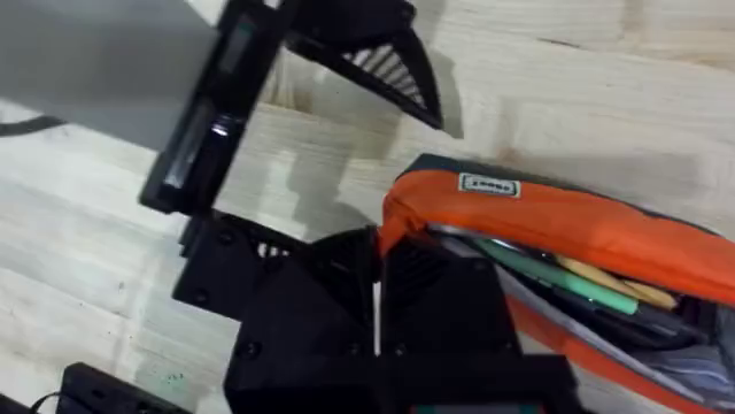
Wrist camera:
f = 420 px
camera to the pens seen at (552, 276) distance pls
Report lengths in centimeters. Roughly 25.1 cm.
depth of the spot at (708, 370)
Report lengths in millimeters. About 237 mm from the camera.
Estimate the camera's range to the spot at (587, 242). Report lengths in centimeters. Its depth is about 21.2 cm.
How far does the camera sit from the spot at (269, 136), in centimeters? Somewhere near 36.0 cm.
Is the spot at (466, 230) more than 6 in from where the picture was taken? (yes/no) yes
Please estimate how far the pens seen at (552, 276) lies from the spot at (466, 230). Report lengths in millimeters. My estimate is 69 mm.
